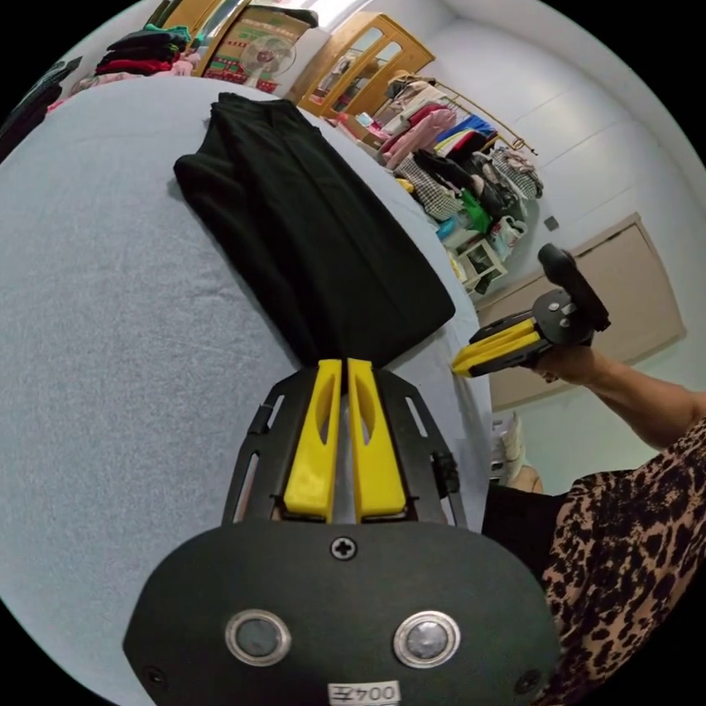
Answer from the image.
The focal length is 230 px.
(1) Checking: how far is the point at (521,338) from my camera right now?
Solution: 9.0 in.
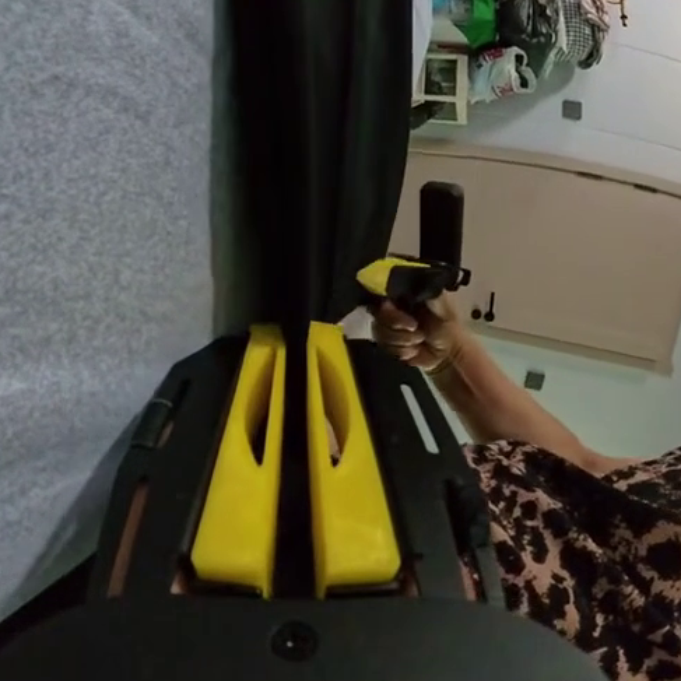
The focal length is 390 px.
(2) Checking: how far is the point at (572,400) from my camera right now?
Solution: 81.4 in.
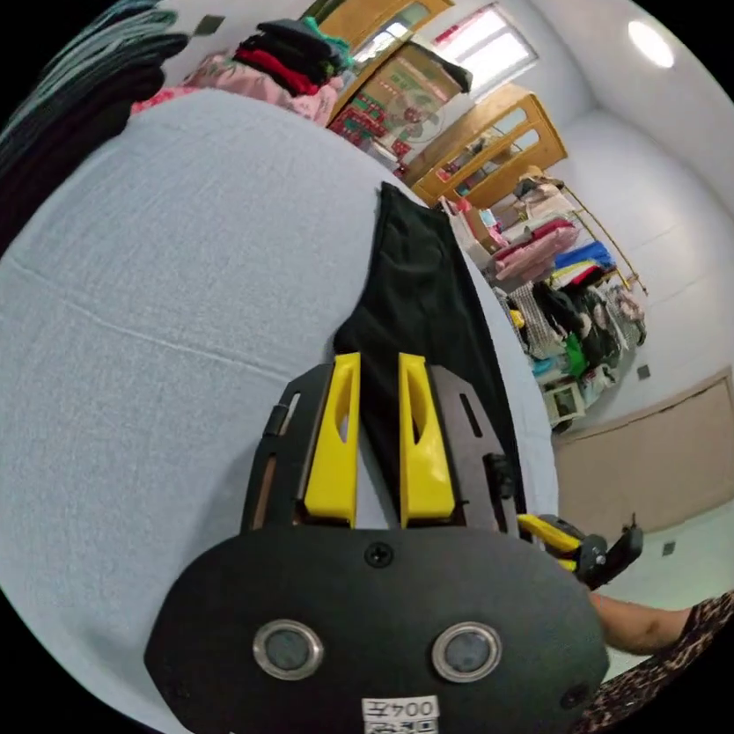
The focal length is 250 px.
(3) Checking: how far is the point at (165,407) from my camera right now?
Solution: 5.3 in.
